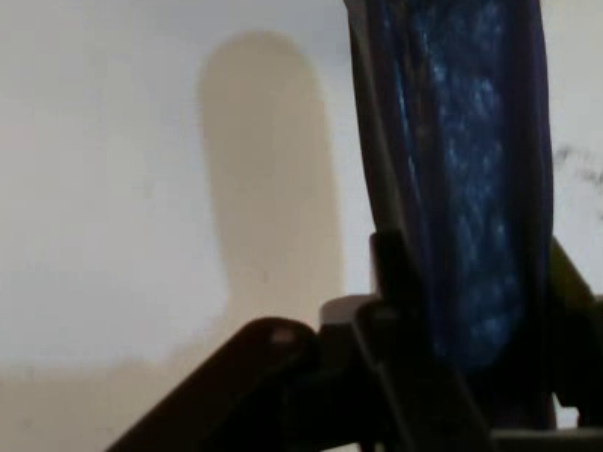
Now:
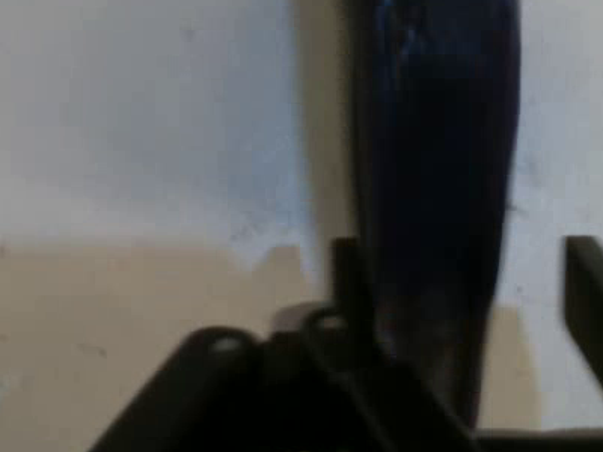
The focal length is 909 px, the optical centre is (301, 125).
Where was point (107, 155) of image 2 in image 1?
[98, 298]
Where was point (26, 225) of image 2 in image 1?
[45, 358]
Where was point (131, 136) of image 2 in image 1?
[113, 281]
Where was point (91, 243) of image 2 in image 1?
[93, 364]
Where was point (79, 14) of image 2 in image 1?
[66, 198]
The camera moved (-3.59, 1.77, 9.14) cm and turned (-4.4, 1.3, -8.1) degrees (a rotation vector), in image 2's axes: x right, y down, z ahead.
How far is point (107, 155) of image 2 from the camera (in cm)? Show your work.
Match in image 1: (98, 298)
Lens distortion: small
Without the rotation = (98, 298) rotated by (4.4, -1.3, 8.1) degrees = (61, 196)
Disparity in x = 61 − 107 = -46 px
Pixels from centre = 61 − 301 = -240 px
Depth = (focal length × move right − pixels from centre × move ahead) / disparity = (909 × (-3.59) − (-240) × 9.14) / (-46) = (-3263.31 − (-2193.6)) / (-46) = -1069.71 / (-46) = 23.3 cm
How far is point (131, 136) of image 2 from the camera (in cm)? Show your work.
Match in image 1: (113, 281)
Lens distortion: small
Without the rotation = (113, 281) rotated by (4.4, -1.3, 8.1) degrees = (78, 182)
Disparity in x = 78 − 131 = -53 px
Pixels from centre = 78 − 301 = -223 px
Depth = (focal length × move right − pixels from centre × move ahead) / disparity = (909 × (-3.59) − (-223) × 9.14) / (-53) = (-3263.31 − (-2038.22)) / (-53) = -1225.09 / (-53) = 23.1 cm
